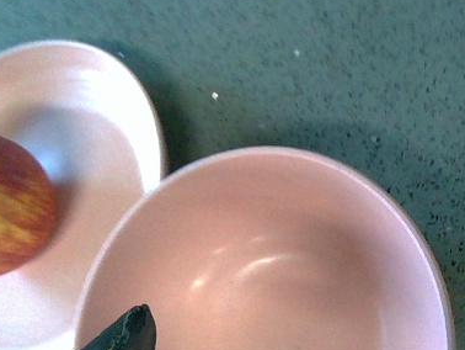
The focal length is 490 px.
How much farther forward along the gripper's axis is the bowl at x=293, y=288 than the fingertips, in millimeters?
I'd say 89 millimeters.
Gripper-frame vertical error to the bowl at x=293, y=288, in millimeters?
It's 67 millimeters down in the gripper's frame.
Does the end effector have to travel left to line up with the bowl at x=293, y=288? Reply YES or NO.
YES.
